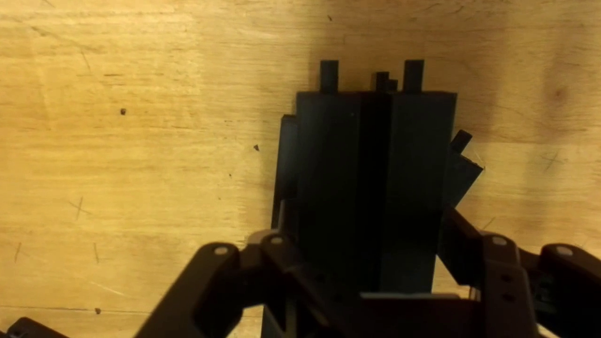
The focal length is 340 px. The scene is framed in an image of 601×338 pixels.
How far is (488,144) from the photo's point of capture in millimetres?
232

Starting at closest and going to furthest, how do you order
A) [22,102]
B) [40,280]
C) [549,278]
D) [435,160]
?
1. [549,278]
2. [435,160]
3. [22,102]
4. [40,280]

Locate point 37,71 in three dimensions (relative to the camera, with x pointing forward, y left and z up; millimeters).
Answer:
(227, 174, 66)

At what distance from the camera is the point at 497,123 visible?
0.746 ft

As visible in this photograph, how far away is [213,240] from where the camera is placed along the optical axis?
261 mm

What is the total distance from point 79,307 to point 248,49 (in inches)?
9.84

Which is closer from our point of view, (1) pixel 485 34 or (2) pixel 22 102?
(1) pixel 485 34

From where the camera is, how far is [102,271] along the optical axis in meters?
0.273

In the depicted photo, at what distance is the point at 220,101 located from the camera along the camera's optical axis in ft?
0.751

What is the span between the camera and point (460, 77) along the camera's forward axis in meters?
0.219

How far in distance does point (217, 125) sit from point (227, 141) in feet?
0.042

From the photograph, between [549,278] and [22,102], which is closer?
[549,278]

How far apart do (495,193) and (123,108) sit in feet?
0.862

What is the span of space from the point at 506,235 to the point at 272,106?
0.192 meters

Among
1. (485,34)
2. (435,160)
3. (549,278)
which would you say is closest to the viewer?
(549,278)

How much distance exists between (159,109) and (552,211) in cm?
28.3

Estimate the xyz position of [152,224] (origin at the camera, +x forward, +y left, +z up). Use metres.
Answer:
(0.258, 0.112, -0.040)

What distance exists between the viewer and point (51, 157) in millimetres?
245

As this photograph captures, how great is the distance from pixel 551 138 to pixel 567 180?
0.034 m

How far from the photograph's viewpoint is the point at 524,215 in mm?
246

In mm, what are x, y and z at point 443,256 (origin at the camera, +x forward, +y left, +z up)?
(151, -62, -37)

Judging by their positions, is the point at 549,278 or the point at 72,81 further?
the point at 72,81

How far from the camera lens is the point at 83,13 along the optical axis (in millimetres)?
215
